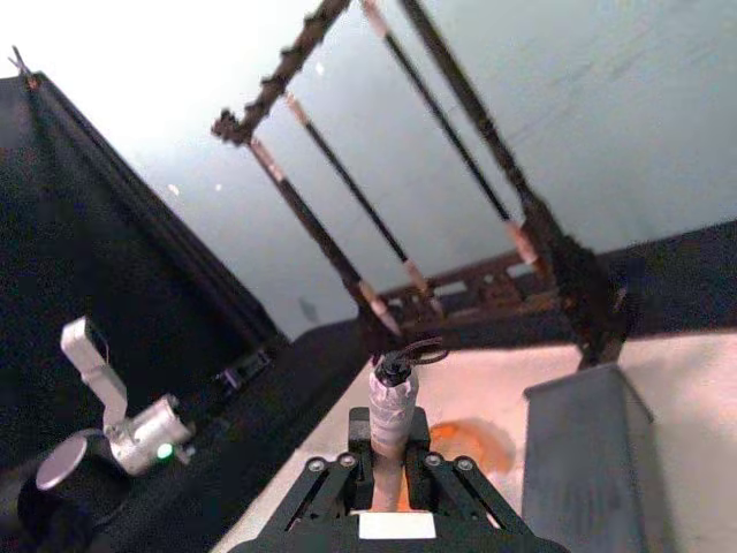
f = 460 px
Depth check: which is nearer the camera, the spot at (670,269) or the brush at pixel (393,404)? The brush at pixel (393,404)
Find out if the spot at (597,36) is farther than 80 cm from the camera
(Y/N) N
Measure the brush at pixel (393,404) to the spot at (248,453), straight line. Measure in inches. 24.2 in
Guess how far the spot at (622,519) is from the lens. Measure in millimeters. 198 mm
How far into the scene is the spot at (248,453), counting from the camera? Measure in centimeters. 67.0 cm
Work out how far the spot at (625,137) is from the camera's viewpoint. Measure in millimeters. 412 mm
